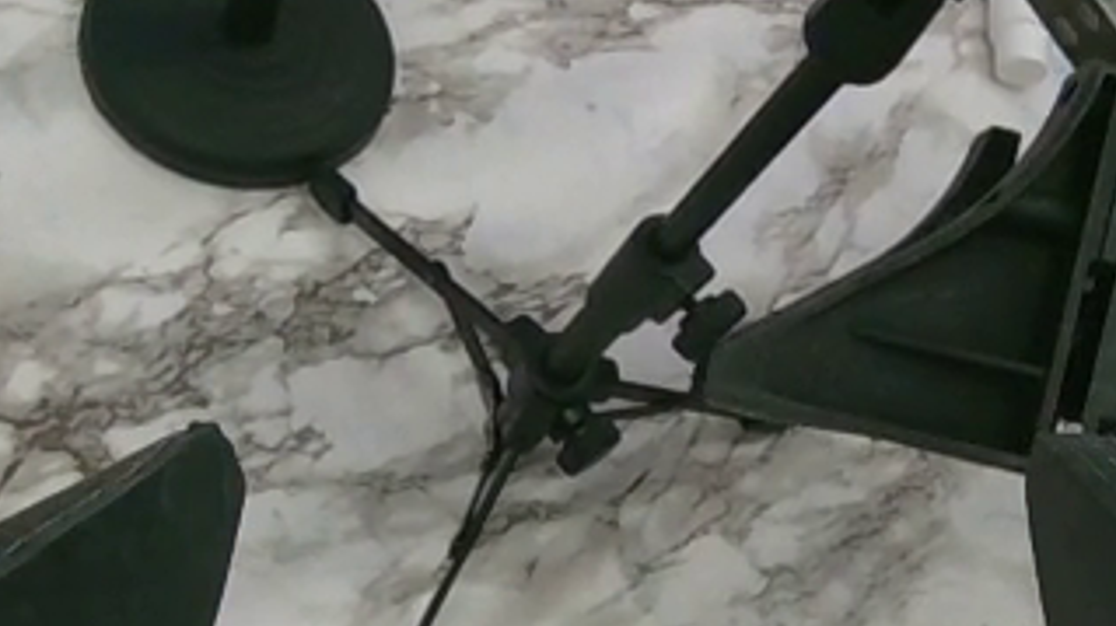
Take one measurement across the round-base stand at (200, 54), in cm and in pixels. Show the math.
Real span: about 10.8 cm
Endpoints: (82, 54), (393, 54)
Apparent span = 393 - 82 = 311 px
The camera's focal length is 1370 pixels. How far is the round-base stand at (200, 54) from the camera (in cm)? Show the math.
Depth = focal length * real span / apparent span = 1370 * 10.8 / 311 = 47.6 cm
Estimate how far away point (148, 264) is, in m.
0.46
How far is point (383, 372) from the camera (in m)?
0.48
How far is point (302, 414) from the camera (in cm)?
45.7
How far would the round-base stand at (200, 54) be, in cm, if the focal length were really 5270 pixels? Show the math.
Depth = focal length * real span / apparent span = 5270 * 10.8 / 311 = 183.0 cm
